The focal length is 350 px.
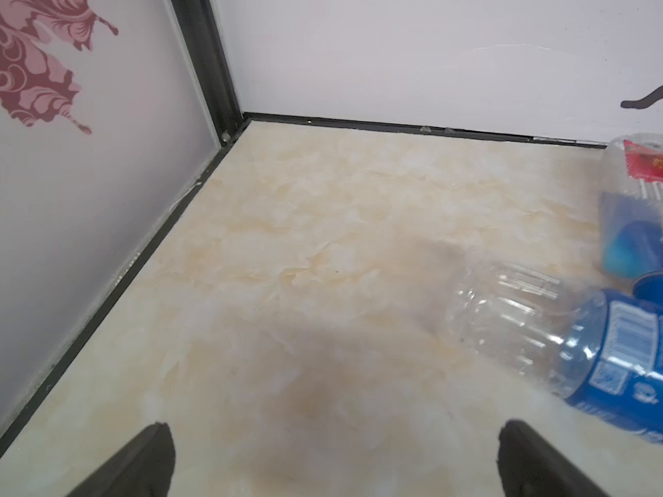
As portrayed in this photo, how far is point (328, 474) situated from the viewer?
0.193 metres

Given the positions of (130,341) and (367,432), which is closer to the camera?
(367,432)

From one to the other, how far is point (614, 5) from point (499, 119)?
0.126 m

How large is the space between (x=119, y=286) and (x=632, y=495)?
1.222 ft

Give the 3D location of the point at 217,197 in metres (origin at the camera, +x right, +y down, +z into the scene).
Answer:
(-0.116, -0.049, 0.352)

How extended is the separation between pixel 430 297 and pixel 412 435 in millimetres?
92

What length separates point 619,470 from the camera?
18.5 centimetres

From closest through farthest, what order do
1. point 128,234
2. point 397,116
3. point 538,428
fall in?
1. point 538,428
2. point 128,234
3. point 397,116

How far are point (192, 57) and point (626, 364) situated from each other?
471 millimetres

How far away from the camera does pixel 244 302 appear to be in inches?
10.59

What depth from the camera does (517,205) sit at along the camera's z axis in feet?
1.021

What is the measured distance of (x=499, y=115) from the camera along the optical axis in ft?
1.300

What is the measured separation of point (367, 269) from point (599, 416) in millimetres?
162

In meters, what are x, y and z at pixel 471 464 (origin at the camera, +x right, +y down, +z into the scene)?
(0.077, 0.111, 0.191)

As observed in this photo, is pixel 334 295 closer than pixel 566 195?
Yes

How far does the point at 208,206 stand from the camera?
0.344m

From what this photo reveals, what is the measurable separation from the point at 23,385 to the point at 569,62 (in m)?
0.566

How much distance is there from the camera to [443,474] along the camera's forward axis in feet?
0.619

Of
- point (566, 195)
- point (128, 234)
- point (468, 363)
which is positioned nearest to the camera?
point (468, 363)

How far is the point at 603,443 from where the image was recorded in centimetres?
19.3

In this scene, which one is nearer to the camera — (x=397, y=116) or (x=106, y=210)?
(x=106, y=210)

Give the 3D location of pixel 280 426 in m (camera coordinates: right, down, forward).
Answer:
(-0.031, 0.101, 0.210)

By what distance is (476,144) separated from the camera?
1.218ft
